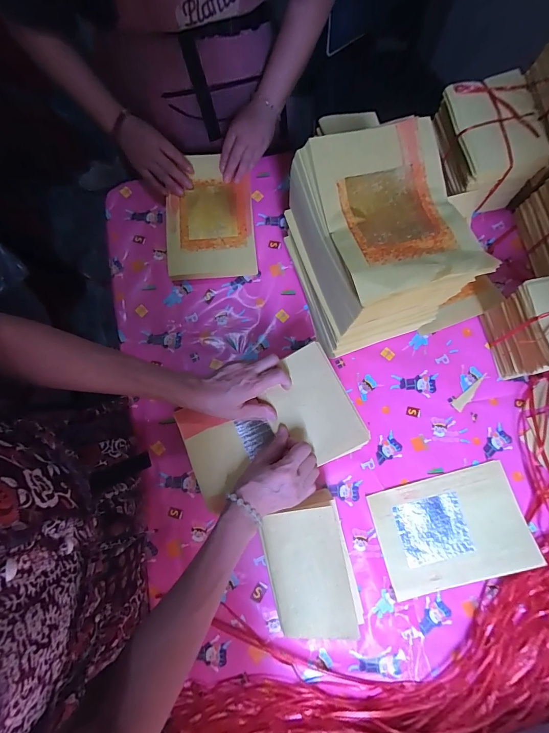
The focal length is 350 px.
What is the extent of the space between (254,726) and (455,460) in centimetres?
48.5

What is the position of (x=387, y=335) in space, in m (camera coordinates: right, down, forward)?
(0.176, -0.049, 0.546)

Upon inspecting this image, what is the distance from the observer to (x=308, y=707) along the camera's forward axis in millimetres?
497

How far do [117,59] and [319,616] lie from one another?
964mm

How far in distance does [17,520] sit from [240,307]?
0.468 m

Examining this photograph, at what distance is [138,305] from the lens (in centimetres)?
63.5

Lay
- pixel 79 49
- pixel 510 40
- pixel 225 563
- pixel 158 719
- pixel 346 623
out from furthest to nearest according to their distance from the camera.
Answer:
pixel 510 40 → pixel 79 49 → pixel 346 623 → pixel 225 563 → pixel 158 719

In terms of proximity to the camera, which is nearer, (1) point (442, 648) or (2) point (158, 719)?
(2) point (158, 719)

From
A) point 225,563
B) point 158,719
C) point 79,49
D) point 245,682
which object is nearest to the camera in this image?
point 158,719

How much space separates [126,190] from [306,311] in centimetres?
42.1

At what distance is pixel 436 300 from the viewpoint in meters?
0.477

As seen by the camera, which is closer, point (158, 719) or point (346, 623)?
point (158, 719)

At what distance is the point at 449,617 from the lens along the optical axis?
1.740 feet

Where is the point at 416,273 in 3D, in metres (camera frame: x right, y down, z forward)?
(0.157, -0.102, 0.385)

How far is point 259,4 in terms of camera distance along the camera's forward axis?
556 millimetres

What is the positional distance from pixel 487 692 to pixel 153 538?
1.730 ft

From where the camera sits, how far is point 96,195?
5.069ft

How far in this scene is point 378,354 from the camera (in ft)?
2.017

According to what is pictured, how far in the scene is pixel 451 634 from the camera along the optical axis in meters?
0.525

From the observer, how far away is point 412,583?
21.28 inches

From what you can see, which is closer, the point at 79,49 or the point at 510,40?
the point at 79,49

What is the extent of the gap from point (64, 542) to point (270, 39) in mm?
843

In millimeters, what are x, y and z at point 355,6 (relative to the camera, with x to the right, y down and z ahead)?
(236, -1051, 1021)
